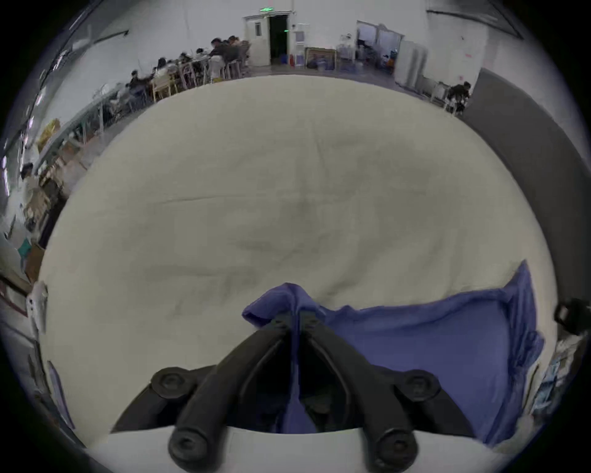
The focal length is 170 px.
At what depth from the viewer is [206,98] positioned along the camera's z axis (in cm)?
40.1

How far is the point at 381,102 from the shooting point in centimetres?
46.3

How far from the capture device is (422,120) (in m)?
0.47

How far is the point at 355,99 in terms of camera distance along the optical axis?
1.446 ft

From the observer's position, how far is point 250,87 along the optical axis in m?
0.43
